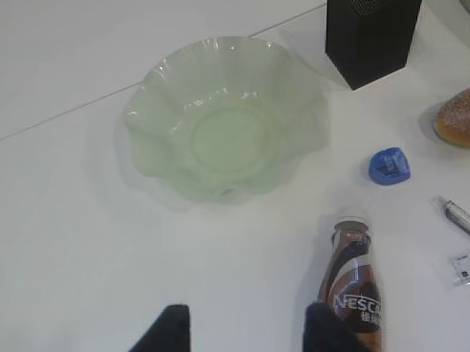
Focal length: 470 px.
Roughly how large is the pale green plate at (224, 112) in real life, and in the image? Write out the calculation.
Physical size ≈ 21.8 cm
Opposite edges: (128, 130), (324, 102)
Apparent size = √((324 - 128)² + (130 - 102)²) = 198 px
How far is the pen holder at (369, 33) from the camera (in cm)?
53.6
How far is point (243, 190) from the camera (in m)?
0.530
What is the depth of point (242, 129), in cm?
56.4
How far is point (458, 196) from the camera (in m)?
0.495
